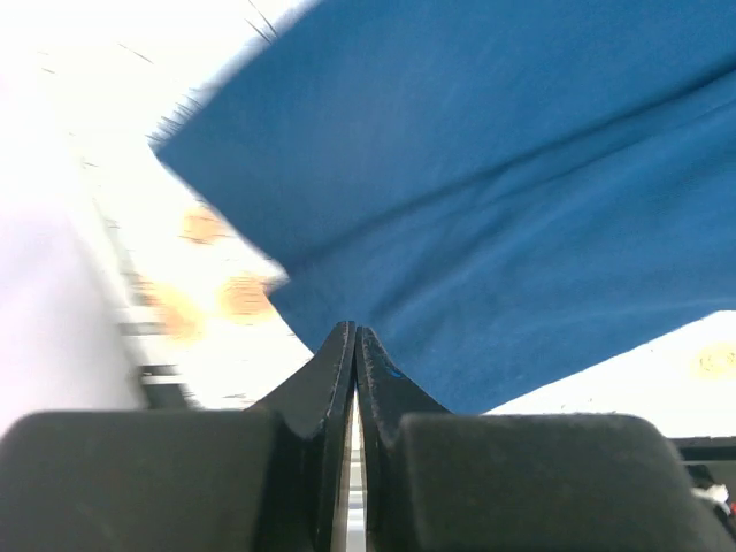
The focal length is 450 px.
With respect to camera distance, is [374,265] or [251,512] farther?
[374,265]

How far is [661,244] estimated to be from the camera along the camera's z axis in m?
0.17

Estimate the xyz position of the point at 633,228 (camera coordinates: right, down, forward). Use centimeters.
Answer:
(10.5, -2.0, 17.1)

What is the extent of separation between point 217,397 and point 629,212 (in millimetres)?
207

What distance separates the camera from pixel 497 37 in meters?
0.14

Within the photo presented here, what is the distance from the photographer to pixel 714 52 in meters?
0.14

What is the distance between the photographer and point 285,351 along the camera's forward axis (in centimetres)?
21.5

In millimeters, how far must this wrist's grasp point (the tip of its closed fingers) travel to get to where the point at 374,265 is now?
45

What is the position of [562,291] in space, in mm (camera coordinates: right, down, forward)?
(86, 5, 189)

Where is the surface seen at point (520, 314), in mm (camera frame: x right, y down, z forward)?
(70, 15, 197)

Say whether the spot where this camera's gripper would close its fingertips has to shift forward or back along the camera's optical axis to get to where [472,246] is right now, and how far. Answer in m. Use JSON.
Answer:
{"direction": "forward", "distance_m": 0.030}

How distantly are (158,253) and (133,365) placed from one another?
72mm

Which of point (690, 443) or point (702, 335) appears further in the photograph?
point (690, 443)

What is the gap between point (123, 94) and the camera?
0.15 metres

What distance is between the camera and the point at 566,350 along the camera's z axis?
0.678ft

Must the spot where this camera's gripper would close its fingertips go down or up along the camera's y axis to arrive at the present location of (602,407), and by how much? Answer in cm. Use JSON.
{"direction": "down", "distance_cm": 4.7}

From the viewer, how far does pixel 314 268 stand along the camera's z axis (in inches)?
7.42

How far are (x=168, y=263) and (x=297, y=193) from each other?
0.07 metres

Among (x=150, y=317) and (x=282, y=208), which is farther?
(x=150, y=317)

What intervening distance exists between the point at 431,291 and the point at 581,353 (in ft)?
0.26

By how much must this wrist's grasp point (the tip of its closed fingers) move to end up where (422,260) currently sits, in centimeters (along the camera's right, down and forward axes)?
(2.7, -2.6, 3.4)

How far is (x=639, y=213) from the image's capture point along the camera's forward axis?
168 millimetres

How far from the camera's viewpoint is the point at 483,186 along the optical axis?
16.6cm

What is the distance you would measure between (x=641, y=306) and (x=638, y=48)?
10.3cm

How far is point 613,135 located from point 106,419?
0.559 feet

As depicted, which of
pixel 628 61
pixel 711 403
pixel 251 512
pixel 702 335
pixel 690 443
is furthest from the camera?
pixel 690 443

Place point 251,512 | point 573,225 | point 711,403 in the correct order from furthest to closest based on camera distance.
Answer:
1. point 711,403
2. point 573,225
3. point 251,512
